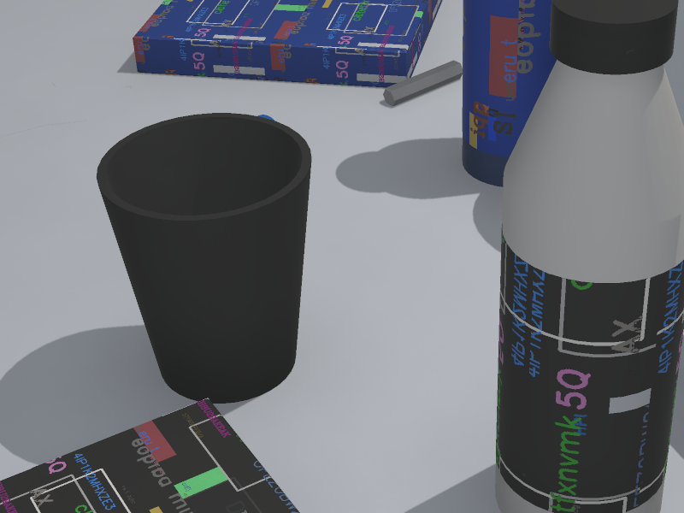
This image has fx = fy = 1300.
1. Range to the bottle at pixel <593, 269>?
32.8 centimeters
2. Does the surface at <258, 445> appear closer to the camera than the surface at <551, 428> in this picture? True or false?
false
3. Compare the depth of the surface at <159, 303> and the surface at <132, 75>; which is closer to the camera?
the surface at <159, 303>
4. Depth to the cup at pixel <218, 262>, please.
40.7 centimeters
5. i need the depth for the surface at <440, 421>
43.6 centimeters
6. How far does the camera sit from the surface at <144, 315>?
44.0 centimeters
